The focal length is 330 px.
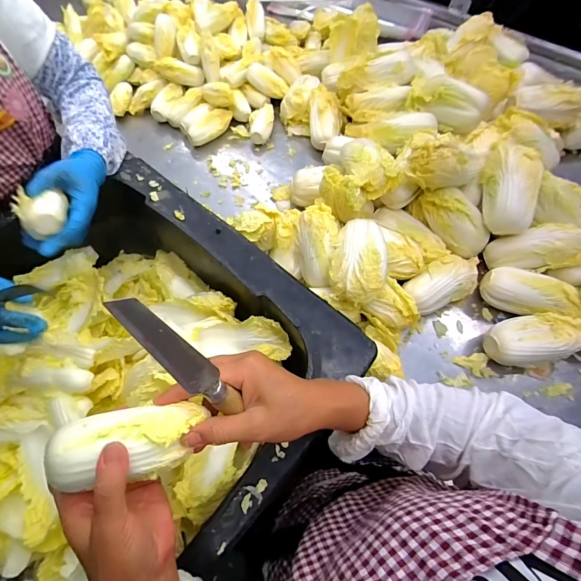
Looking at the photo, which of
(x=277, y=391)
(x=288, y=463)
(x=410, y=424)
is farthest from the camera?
(x=288, y=463)

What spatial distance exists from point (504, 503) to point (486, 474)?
0.180 feet

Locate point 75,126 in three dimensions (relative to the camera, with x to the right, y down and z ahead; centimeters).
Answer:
(-32.7, -24.6, 47.5)

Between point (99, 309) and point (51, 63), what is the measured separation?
1.283 ft

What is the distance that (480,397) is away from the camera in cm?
34.1

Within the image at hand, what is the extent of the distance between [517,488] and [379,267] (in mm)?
302

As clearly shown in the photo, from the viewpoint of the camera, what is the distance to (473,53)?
67.7 cm

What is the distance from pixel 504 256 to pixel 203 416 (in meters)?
0.579

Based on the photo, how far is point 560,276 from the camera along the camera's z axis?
577 millimetres

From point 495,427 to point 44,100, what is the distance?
0.762 meters

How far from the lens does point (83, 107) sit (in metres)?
0.507

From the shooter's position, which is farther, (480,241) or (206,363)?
(480,241)

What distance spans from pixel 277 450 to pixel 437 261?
420 mm

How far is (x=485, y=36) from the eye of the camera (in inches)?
29.65

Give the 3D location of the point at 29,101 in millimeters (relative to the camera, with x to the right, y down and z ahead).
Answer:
(-398, -287, 472)

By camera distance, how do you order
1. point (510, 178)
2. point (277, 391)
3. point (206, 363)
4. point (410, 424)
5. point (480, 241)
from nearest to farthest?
point (206, 363)
point (277, 391)
point (410, 424)
point (510, 178)
point (480, 241)

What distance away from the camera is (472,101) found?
2.035 feet

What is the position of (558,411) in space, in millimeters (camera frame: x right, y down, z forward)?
(406, 187, 549)

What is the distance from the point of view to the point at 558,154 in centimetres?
65.9

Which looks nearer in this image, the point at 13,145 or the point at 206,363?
the point at 206,363

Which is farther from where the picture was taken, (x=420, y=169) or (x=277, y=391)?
(x=420, y=169)

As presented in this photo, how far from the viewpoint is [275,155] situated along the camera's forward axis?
30.62 inches

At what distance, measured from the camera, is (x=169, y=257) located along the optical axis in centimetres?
58.4
